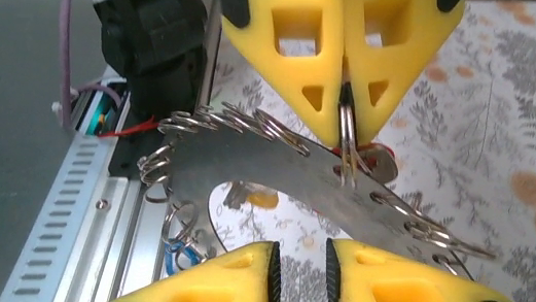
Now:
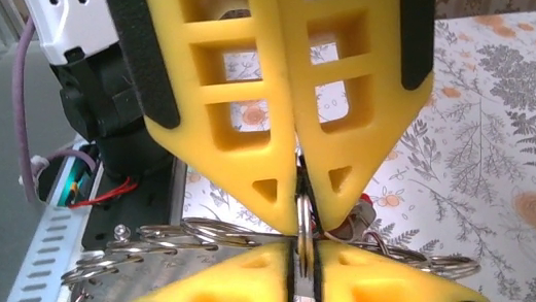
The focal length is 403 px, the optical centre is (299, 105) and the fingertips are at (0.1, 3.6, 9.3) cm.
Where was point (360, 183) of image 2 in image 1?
[394, 101]
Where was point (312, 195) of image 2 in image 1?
[353, 104]
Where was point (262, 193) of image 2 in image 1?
[309, 100]
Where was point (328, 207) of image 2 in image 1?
[365, 118]
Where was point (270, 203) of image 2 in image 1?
[315, 110]
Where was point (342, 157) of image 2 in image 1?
[381, 71]
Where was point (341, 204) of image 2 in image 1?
[376, 117]
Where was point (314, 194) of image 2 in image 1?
[354, 104]
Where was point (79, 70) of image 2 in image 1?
[121, 6]
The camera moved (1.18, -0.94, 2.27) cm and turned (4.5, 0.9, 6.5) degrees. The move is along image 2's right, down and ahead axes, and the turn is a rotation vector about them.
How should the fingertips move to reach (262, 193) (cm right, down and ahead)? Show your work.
Match in image 1: (309, 100)
Lens distortion: small
Corrected for the turn = (309, 100) rotated by (-4.5, -0.9, -6.5) degrees = (304, 131)
Parallax in y = 131 - 193 = -62 px
Pixels from centre = 131 - 105 = 26 px
Depth = (focal length * move down - pixels from centre * move ahead) / parallax = (403 * (-0.94) - 26 * 2.27) / (-62) = (-378.82 - 59.02) / (-62) = -437.84 / (-62) = 7.1 cm
Right of the camera = (x - centre x) * depth / focal length = (262 - 299) * 7.1 / 403 = -0.7 cm
Down from the camera = (y - centre y) * depth / focal length = (193 - 105) * 7.1 / 403 = 1.6 cm
From the fingertips = (right, down, depth) - fingertips = (-0.7, 1.6, 7.1) - (0.1, 3.6, 9.3) = (-0.8, -2.0, -2.2) cm
Between the fingers? no
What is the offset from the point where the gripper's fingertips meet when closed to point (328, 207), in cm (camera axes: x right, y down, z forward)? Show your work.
Match in image 1: (365, 118)
Lens distortion: small
Corrected for the turn = (365, 118) rotated by (-4.5, -0.9, -6.5) degrees = (362, 142)
Parallax in y = 142 - 207 = -65 px
Pixels from centre = 142 - 105 = 37 px
Depth = (focal length * move down - pixels from centre * move ahead) / parallax = (403 * (-0.94) - 37 * 2.27) / (-65) = (-378.82 - 83.99) / (-65) = -462.81 / (-65) = 7.1 cm
Right of the camera = (x - centre x) * depth / focal length = (328 - 299) * 7.1 / 403 = 0.5 cm
Down from the camera = (y - centre y) * depth / focal length = (207 - 105) * 7.1 / 403 = 1.8 cm
From the fingertips = (right, down, depth) - fingertips = (0.5, 1.8, 7.1) - (0.1, 3.6, 9.3) = (0.4, -1.8, -2.2) cm
Between the fingers? no
